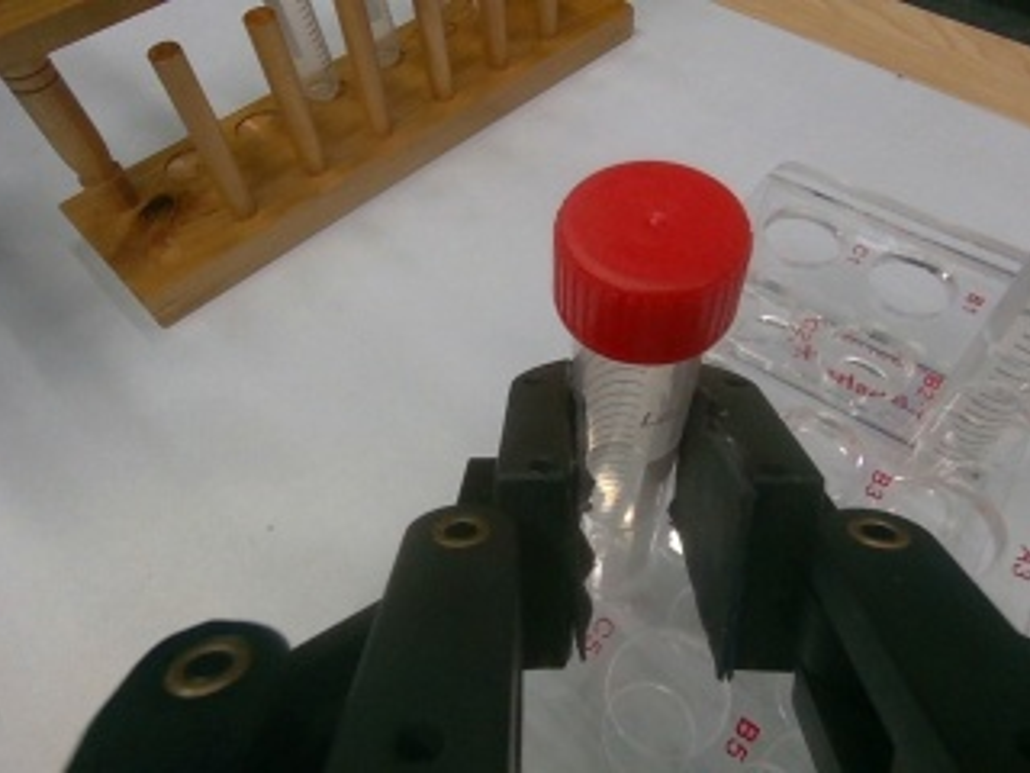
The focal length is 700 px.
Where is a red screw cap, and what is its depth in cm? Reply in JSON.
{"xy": [651, 220], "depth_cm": 5.9}
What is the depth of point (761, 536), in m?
0.073
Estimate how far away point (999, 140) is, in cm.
27.5
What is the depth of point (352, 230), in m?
0.259
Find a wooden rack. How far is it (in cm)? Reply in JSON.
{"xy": [188, 217], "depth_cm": 24.4}
